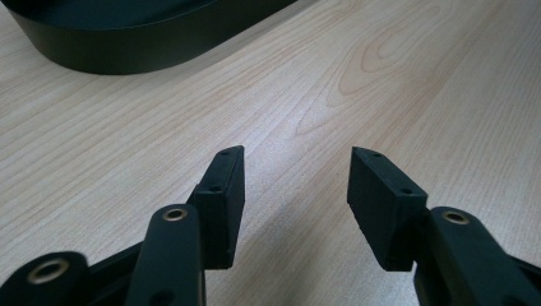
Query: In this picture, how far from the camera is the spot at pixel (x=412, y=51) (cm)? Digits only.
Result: 20.4
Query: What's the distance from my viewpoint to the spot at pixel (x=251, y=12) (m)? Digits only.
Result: 0.206
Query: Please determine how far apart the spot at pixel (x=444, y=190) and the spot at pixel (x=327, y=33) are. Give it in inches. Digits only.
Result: 5.5
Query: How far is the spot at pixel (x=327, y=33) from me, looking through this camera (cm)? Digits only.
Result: 21.2
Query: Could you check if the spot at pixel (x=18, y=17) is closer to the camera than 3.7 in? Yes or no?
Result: No.
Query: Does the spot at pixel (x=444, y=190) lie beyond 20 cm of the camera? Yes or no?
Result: No.
